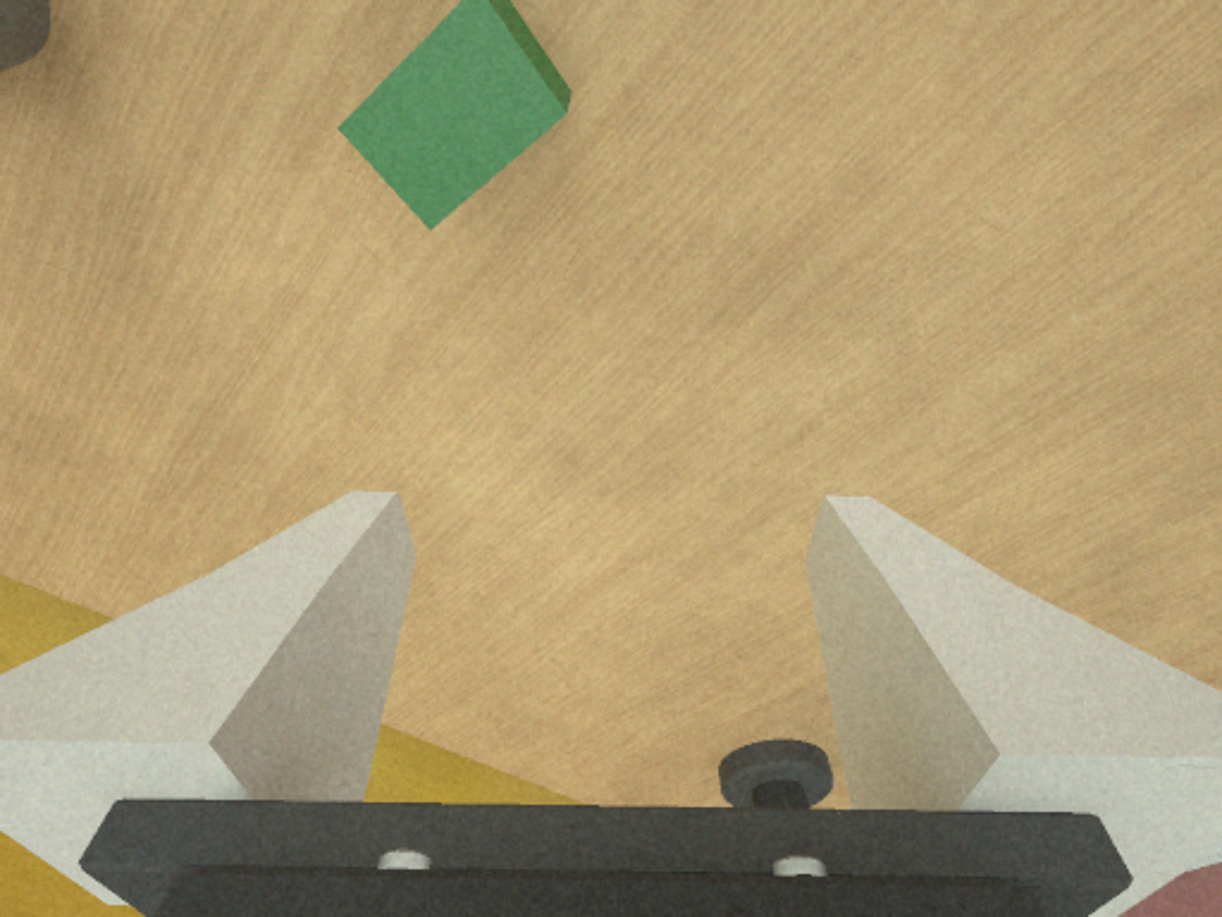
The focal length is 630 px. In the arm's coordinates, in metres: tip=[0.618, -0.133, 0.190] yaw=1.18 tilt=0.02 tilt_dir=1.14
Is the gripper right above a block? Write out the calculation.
Block: at (459, 108)
Spot straight below the gripper: (607, 200)
Offset right in the image ≈ -0.043 m
Offset up in the image ≈ 0.037 m
Image right, in the arm's axes = (cos(yaw), sin(yaw)) = (cos(1.18), sin(1.18)) = (0.381, 0.925)
Image up, in the arm's axes = (-sin(yaw), cos(yaw)) = (-0.925, 0.381)
Move = offset right × image right + offset up × image up = -0.043 × (0.381, 0.925) + 0.037 × (-0.925, 0.381) = (-0.051, -0.026) m
New position = tip + move = (0.618, -0.133) + (-0.051, -0.026) = (0.567, -0.159) m
Length of the move = √((-0.051)² + (-0.026)²) = 0.057 m
Lined up (within 0.02 m)? 0.057 ≥ 0.02, so no
